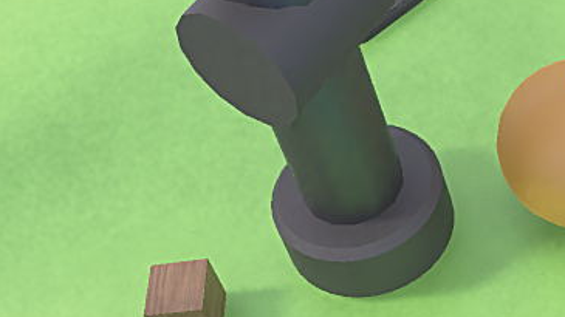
the spot at 10,98 depth estimate = 781 millimeters.
the spot at 341,169 depth (from camera) = 582 millimeters.
camera-to-spot at 562,64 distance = 594 millimeters.
3D distance between the spot at 341,169 and the spot at 336,220 = 35 millimeters.
